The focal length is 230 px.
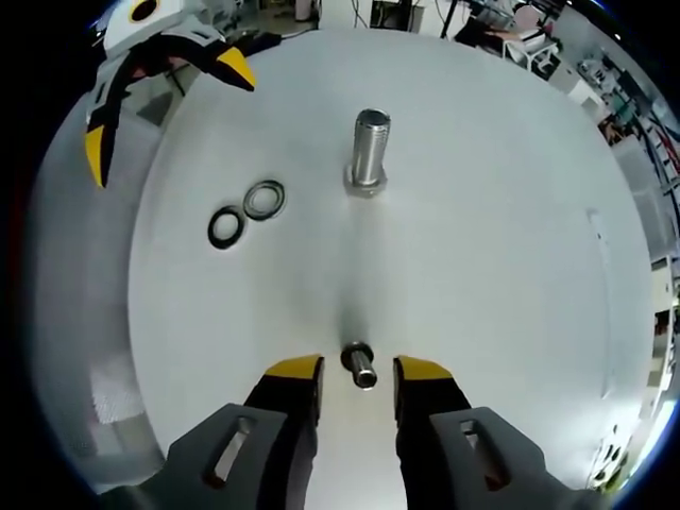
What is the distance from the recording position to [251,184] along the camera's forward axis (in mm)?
166

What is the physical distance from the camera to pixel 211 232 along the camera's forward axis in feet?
0.506

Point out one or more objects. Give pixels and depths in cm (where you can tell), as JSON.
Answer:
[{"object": "small upright bolt", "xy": [359, 362]}, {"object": "large upright bolt", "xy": [369, 154], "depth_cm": 12.6}]

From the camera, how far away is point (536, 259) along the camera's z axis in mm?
157

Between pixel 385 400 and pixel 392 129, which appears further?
pixel 392 129

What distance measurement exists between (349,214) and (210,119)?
0.212m

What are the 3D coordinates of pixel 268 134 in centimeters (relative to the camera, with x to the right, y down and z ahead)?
(-7.7, -11.9, 18.0)

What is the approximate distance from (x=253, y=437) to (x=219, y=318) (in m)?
0.114

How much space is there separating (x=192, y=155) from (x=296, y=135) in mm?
117

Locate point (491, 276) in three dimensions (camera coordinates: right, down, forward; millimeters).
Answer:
(112, 14, 152)

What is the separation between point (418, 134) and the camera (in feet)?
0.605

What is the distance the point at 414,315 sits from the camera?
144 millimetres

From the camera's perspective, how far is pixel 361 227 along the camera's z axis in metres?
0.159

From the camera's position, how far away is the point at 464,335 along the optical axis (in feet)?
0.463

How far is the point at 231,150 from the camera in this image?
176 mm

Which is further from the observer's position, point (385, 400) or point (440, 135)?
point (440, 135)

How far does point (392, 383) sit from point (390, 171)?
0.521ft

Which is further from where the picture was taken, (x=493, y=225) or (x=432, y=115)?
(x=432, y=115)
